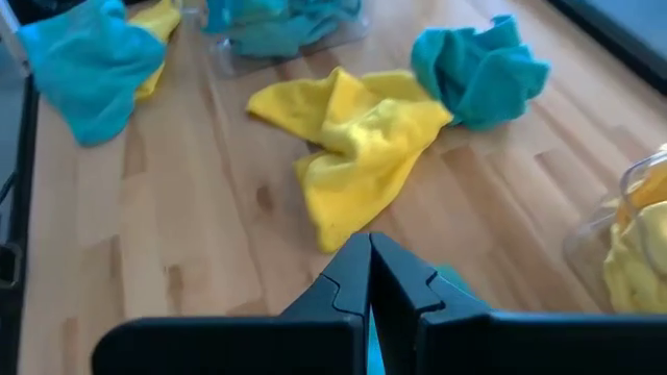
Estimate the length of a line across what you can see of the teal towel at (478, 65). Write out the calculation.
True size ≈ 11.8 cm
Opposite edges: (450, 29), (517, 117)
Size in pixels = √((517 − 450)² + (117 − 29)²) = 111 px
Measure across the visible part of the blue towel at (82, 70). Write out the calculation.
True size ≈ 15.3 cm
Opposite edges: (46, 98), (140, 27)
Size in pixels = √((140 − 46)² + (98 − 27)²) = 118 px
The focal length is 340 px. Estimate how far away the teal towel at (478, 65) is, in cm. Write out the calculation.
Depth = focal length × true size ÷ size in pixels = 340 × 11.8 ÷ 111 = 36.1 cm
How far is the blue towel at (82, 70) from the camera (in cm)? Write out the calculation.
Depth = focal length × true size ÷ size in pixels = 340 × 15.3 ÷ 118 = 44.1 cm
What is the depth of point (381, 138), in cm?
33.4
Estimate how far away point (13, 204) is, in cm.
38.4
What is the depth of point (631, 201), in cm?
27.5
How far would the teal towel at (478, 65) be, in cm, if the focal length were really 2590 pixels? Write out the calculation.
Depth = focal length × true size ÷ size in pixels = 2590 × 11.8 ÷ 111 = 275.3 cm
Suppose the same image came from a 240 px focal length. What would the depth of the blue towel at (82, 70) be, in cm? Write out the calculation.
Depth = focal length × true size ÷ size in pixels = 240 × 15.3 ÷ 118 = 31.1 cm
